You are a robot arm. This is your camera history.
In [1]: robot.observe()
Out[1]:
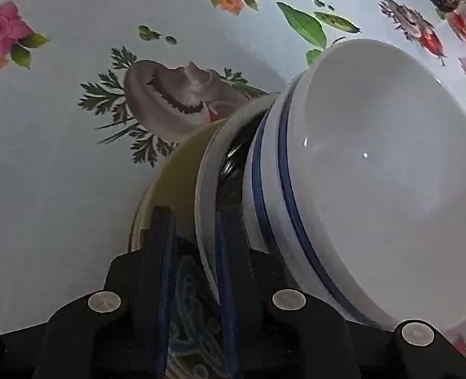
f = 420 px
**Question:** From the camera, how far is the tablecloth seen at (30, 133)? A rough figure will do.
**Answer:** Estimated at 19 cm.

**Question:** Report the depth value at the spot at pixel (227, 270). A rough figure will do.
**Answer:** Close to 10 cm.

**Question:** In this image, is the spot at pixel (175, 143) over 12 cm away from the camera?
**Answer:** yes

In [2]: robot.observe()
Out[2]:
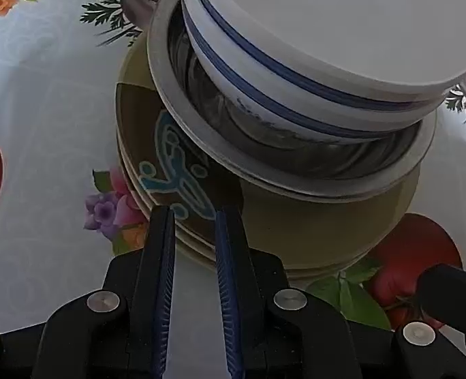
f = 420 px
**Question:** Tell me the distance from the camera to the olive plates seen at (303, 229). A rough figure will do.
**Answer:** Roughly 17 cm.

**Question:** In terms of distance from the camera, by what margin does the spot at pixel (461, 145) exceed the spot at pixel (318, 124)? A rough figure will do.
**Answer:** It's 13 cm farther away.

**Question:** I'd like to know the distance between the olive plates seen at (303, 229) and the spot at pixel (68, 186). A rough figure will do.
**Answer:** Roughly 11 cm.

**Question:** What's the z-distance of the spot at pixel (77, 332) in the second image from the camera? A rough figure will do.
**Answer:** About 7 cm.

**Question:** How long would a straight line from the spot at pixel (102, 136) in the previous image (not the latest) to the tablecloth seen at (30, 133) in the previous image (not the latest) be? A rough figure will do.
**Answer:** About 4 cm, straight-line.

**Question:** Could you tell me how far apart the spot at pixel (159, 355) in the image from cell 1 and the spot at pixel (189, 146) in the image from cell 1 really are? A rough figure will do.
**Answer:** About 12 cm apart.

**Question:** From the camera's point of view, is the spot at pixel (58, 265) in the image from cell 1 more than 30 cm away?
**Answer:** no

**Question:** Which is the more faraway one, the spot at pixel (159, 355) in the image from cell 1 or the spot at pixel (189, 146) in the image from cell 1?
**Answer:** The spot at pixel (189, 146) in the image from cell 1 is further away.

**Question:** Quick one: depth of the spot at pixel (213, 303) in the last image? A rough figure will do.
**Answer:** The depth is 18 cm.

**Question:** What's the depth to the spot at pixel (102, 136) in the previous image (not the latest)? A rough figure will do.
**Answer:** Looks like 21 cm.

